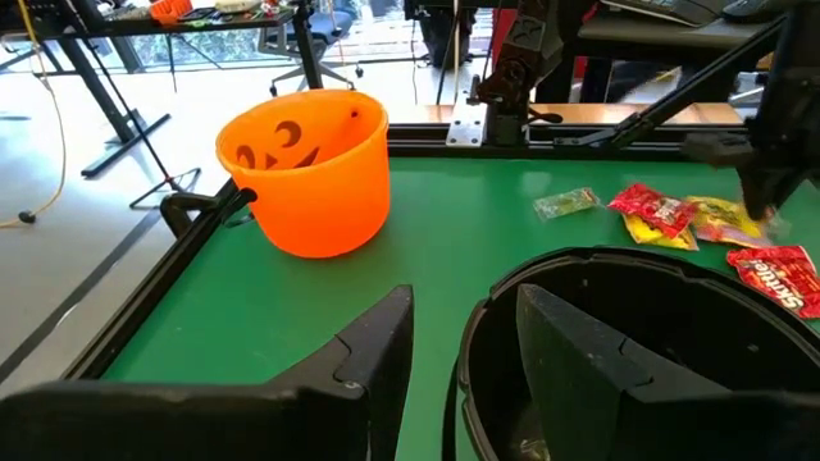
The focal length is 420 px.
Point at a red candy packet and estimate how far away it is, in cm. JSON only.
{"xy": [661, 210], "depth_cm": 44.1}
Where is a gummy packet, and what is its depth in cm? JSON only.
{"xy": [556, 205], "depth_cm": 48.8}
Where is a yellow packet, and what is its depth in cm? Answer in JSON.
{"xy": [645, 234], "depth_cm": 42.7}
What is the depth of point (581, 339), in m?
0.072
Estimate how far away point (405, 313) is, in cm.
9.0
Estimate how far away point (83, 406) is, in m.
0.036
